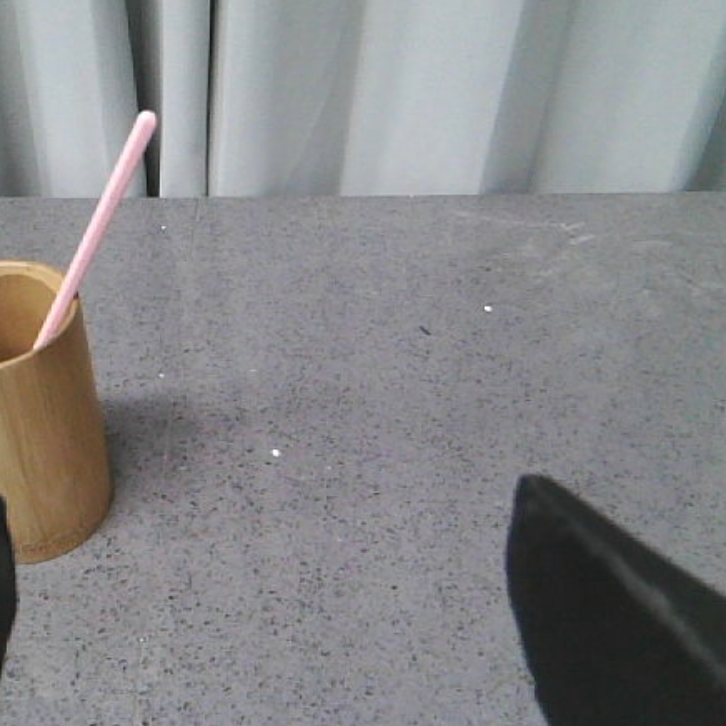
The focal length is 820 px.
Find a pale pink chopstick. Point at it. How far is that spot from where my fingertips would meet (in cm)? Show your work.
Where the fingertips would meet: pixel (275, 547), depth ~ 11.7 cm
Pale pink chopstick: pixel (144, 129), depth ~ 33.2 cm
Ahead = object depth - fingertip depth = 33.2 - 11.7 = 21.5 cm
Right of the fingertips ~ -4.8 cm
Down from the fingertips ~ -11.0 cm
Straight-line distance = sqrt(ahead**2 + right**2 + down**2) = sqrt(21.5**2 + (-4.8)**2 + (-11.0)**2) = 24.6 cm
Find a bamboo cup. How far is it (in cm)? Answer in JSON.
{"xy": [10, 412], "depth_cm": 34.8}
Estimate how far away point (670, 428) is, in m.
0.485
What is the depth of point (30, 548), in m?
0.403
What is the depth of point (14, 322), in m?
0.410
